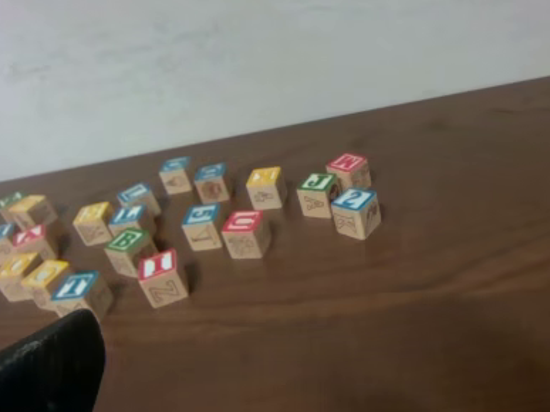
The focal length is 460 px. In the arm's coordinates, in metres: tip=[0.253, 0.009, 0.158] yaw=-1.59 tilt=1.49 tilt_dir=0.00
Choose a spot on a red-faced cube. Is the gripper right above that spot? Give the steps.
Red-faced cube: at (247, 233)
Going straight down, the gripper lands: below the picture
Error right in the picture ≈ -0.096 m
Error up in the picture ≈ 0.244 m
Picture right, in the arm's axes = (cos(yaw), sin(yaw)) = (cos(-1.59), sin(-1.59)) = (-0.019, -1.000)
Picture up, in the arm's axes = (-sin(yaw), cos(yaw)) = (1.000, -0.019)
Move = error right × picture right + error up × picture up = -0.096 × (-0.019, -1.000) + 0.244 × (1.000, -0.019) = (0.246, 0.091) m
Target = tip + move = (0.253, 0.009) + (0.246, 0.091) = (0.499, 0.100) m
Length of the move = √(0.246² + 0.091²) = 0.262 m
Lined up (within 0.02 m)? 0.262 ≥ 0.02, so no
